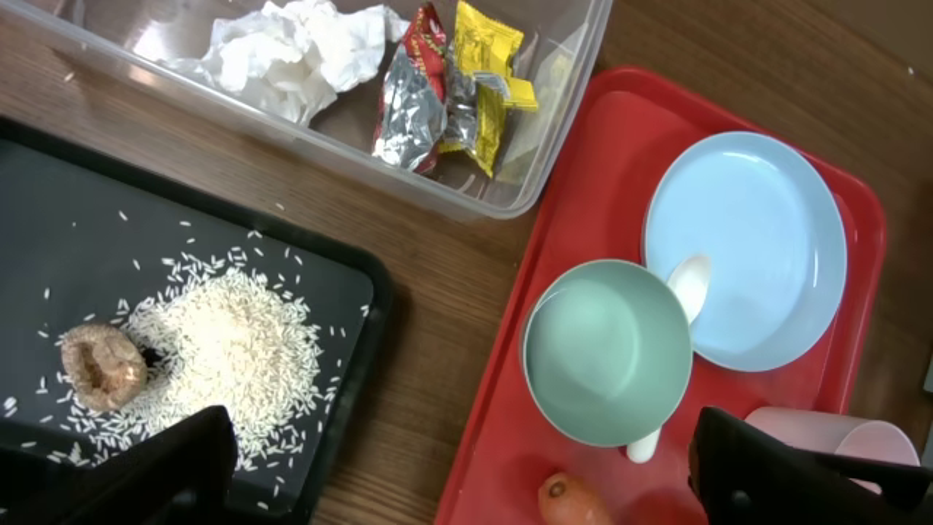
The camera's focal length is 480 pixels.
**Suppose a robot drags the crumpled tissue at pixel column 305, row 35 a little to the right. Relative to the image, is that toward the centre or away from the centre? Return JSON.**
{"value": "toward the centre"}

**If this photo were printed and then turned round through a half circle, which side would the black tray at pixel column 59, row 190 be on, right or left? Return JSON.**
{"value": "right"}

